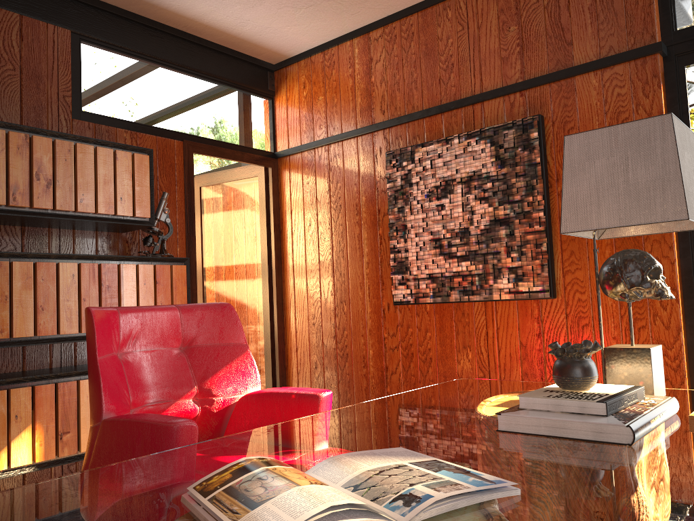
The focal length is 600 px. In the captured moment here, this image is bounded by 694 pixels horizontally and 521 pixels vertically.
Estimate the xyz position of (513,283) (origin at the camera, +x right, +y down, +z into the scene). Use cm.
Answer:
(80, 11, 289)

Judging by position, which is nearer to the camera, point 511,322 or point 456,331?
point 511,322

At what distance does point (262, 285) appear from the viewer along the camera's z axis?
404cm

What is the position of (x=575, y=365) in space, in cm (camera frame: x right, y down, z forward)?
(52, 24, 137)

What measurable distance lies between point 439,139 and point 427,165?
15 cm

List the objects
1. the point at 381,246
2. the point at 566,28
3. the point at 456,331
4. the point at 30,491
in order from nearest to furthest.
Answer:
the point at 30,491 < the point at 566,28 < the point at 456,331 < the point at 381,246

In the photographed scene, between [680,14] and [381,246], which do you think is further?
[381,246]

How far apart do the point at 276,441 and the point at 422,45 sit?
2.64 m

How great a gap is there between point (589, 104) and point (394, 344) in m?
1.61

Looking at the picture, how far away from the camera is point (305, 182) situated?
3901 mm

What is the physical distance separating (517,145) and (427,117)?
1.97 ft

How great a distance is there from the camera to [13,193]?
2.48 metres

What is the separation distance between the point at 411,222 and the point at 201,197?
70.7 inches

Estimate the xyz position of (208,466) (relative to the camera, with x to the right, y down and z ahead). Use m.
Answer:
(-0.26, 0.39, 1.13)

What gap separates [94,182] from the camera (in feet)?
9.12

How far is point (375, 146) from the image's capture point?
354 centimetres

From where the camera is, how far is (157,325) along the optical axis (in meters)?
2.11

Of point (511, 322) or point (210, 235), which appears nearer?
point (511, 322)

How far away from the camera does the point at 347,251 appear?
12.0 feet

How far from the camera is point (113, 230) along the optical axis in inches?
121

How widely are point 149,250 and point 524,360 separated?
2051 millimetres

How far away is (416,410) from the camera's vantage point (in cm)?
161

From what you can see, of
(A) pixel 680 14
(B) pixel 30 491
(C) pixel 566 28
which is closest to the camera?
(B) pixel 30 491
